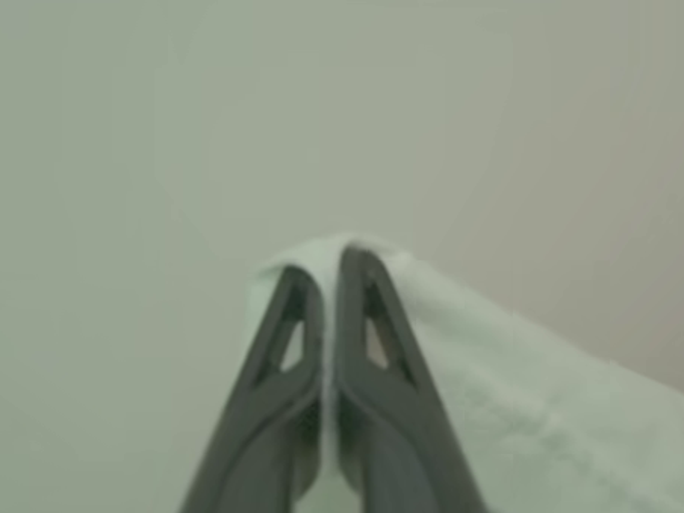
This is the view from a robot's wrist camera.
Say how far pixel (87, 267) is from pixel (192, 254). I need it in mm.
45 millimetres.
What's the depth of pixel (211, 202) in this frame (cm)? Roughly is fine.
32 centimetres.
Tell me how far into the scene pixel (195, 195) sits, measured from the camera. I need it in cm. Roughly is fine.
32 centimetres.
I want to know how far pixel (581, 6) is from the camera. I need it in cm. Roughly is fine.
34 centimetres.
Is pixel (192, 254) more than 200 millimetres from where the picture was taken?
Yes.
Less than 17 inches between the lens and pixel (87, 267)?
Yes.
